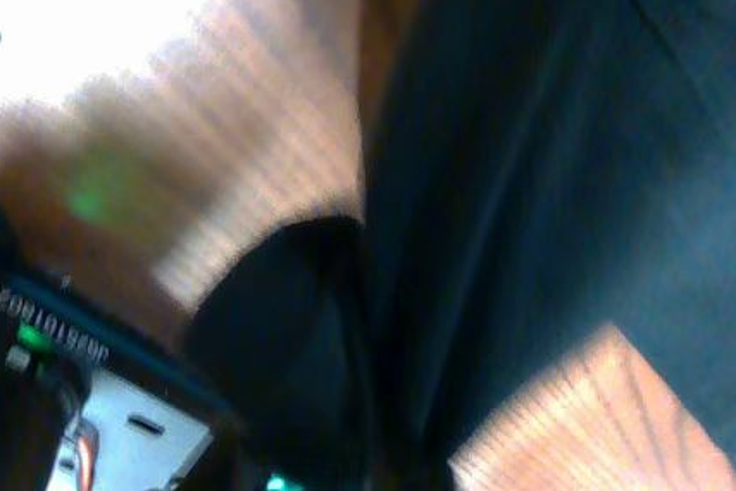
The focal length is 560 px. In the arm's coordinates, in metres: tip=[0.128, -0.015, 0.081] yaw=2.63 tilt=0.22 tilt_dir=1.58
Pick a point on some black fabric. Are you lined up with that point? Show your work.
Black fabric: pixel (612, 176)
Where the gripper would land: (275, 143)
Offset right in the image ≈ 0.109 m
Offset up in the image ≈ -0.013 m
Image right, in the arm's axes = (cos(yaw), sin(yaw)) = (cos(2.63), sin(2.63)) = (-0.872, 0.490)
Image up, in the arm's axes = (-sin(yaw), cos(yaw)) = (-0.490, -0.872)
Move = offset right × image right + offset up × image up = 0.109 × (-0.872, 0.490) + (-0.013) × (-0.490, -0.872) = (-0.089, 0.065) m
Target = tip + move = (0.128, -0.015) + (-0.089, 0.065) = (0.039, 0.050) m
Distance to move = √((-0.089)² + 0.065²) = 0.110 m
Lined up (within 0.02 m)? 0.110 ≥ 0.02, so no
